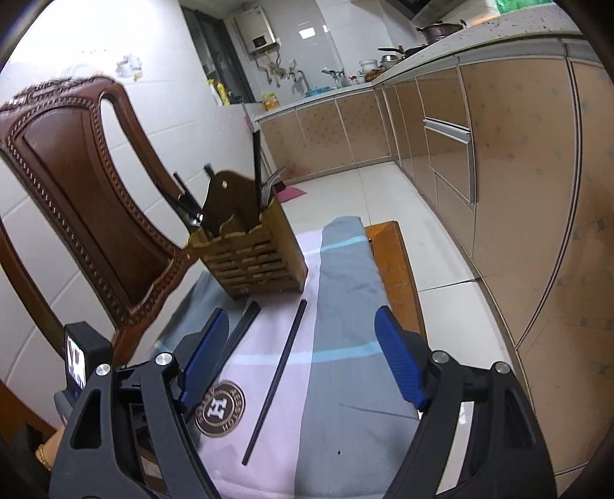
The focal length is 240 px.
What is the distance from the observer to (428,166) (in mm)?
995

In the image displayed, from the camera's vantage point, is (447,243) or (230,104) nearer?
(447,243)

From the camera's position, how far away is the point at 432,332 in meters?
0.637

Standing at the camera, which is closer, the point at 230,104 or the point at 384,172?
the point at 230,104

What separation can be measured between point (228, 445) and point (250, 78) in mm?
2992

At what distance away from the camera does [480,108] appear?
1.262 feet

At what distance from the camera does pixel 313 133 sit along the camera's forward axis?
2.035 meters

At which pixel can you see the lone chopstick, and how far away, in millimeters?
[276, 380], 240 millimeters

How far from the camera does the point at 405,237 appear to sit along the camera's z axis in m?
1.080

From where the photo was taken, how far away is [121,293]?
29.0 cm

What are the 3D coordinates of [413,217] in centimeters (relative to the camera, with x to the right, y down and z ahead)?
(60.3, -17.4, 118.9)

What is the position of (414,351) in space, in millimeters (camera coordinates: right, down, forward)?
(43, 40, 78)

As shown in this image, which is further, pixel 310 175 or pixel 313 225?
pixel 310 175

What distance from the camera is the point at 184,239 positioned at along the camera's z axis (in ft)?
3.280

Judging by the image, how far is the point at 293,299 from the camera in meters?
0.352

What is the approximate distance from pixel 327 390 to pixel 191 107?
150.2 cm

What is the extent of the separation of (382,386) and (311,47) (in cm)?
283.9

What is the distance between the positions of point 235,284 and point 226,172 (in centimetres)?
18.1
